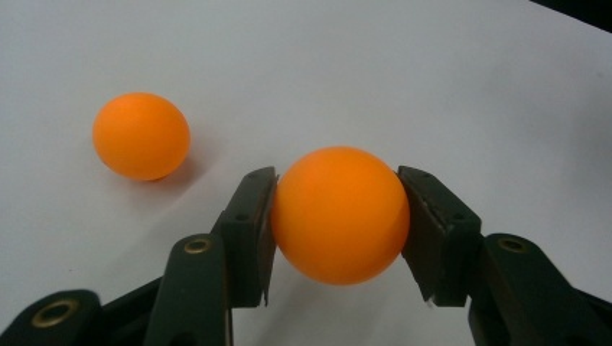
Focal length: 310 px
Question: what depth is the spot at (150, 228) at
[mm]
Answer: 142 millimeters

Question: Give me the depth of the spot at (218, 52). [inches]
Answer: 8.5 inches

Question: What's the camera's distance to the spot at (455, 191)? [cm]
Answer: 17.7 centimeters

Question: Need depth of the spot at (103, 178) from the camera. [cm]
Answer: 15.3 centimeters

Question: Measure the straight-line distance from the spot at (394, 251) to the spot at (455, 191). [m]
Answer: 0.121 meters

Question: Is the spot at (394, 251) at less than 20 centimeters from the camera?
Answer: yes

